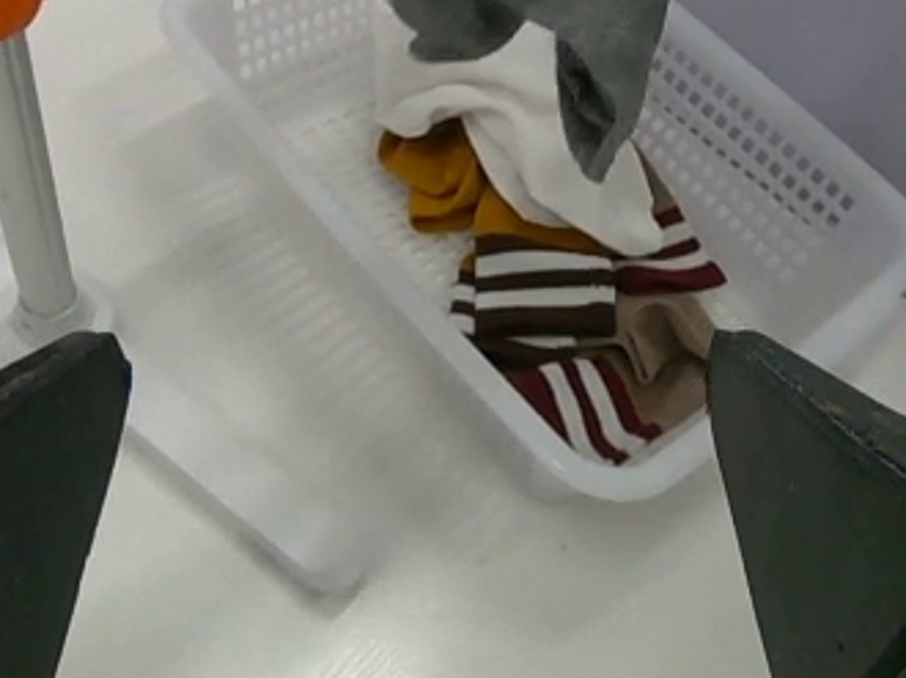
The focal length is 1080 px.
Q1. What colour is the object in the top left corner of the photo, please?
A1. Orange

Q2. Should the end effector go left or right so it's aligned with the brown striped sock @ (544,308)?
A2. Right.

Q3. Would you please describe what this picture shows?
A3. Between two dark gripper fingers, a white plastic basket holds socks and other fabric items in grey, white, mustard, brown and maroon, some of them striped, on a shiny pale surface.

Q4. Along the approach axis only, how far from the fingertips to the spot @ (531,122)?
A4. Roughly 33 cm.

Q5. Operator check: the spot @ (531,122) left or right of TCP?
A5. Right.

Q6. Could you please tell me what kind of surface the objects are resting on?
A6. A glossy white surface

